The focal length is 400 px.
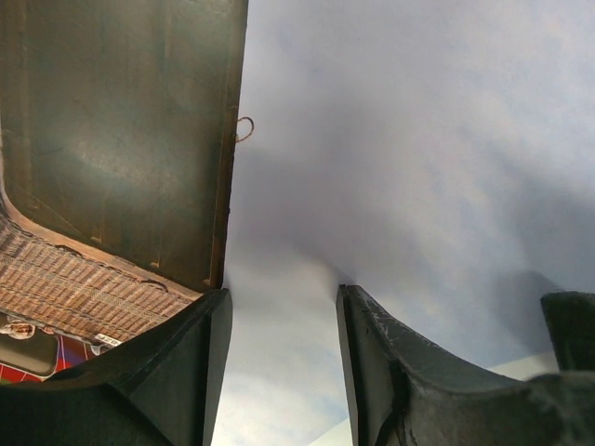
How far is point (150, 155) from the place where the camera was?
12.5cm

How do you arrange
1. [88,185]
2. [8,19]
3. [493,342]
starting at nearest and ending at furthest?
[8,19], [88,185], [493,342]

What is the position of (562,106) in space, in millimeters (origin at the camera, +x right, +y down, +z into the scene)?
(82, -36, 121)

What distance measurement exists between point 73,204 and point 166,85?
0.169ft

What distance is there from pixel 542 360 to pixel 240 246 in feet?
0.46

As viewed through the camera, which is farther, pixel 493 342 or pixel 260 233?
pixel 493 342

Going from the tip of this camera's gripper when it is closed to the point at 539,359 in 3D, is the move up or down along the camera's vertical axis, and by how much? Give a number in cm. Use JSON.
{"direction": "down", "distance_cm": 3.3}

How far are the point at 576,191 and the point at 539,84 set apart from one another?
42mm

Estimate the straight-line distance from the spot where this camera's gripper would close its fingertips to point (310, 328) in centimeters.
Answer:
2.0

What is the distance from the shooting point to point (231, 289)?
0.488ft

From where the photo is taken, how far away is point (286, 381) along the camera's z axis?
0.560 ft

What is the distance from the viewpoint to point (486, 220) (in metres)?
0.14

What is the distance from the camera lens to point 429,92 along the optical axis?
0.12 metres

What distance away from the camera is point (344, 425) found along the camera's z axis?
184 millimetres

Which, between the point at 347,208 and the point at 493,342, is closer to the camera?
the point at 347,208

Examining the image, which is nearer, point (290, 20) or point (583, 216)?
point (290, 20)

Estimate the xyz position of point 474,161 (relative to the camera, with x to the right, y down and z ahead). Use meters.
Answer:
(0.057, -0.020, 0.128)

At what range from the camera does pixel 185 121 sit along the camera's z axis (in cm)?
12.0

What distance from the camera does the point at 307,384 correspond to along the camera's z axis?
0.17m

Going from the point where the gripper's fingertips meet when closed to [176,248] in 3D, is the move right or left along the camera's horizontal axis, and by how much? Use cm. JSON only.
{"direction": "left", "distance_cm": 3.8}

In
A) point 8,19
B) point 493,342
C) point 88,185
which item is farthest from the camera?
point 493,342

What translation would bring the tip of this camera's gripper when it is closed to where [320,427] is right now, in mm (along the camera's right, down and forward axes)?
(15, 69, 37)

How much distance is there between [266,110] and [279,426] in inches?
5.63

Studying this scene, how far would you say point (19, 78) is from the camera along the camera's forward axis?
11.3cm

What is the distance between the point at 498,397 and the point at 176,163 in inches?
4.37

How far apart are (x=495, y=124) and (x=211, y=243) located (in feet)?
0.33

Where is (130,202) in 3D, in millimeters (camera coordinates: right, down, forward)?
(-55, -7, 132)
